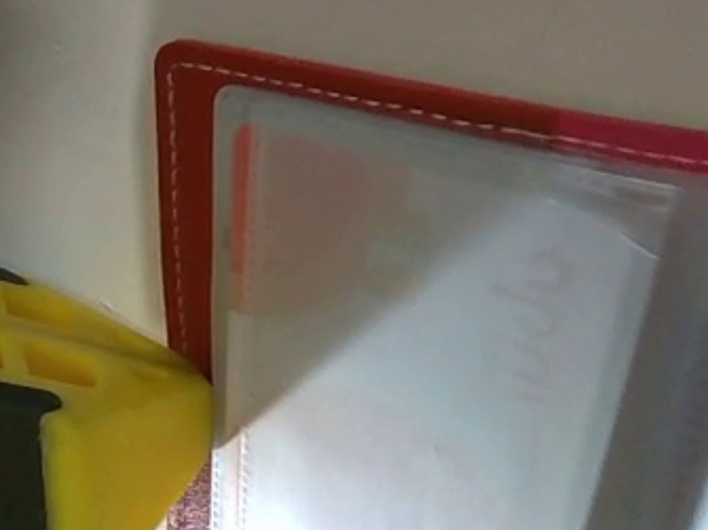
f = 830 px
What's the depth to the point at (592, 15)?
[A] 7 centimeters
[B] 9 centimeters
[B] 9 centimeters
How far is the point at (478, 341) from me, looking through this camera?
[A] 19 centimeters
[B] 10 centimeters
[B] 10 centimeters
Depth to the point at (597, 218), please.
[A] 19 centimeters
[B] 40 centimeters
[C] 4 centimeters
[D] 9 centimeters
[D] 9 centimeters
Depth of the point at (457, 140) from the viewer?
[A] 5 centimeters
[B] 3 centimeters
[C] 10 centimeters
[C] 10 centimeters
Checking: how far is the point at (457, 140) from the point at (597, 218)?
[A] 2 centimeters
[B] 8 centimeters
[C] 4 centimeters
[A] 2 centimeters
What distance separates the point at (588, 55) from the camera?
[A] 5 centimeters
[B] 18 centimeters
[C] 9 centimeters
[D] 2 centimeters
[C] 9 centimeters
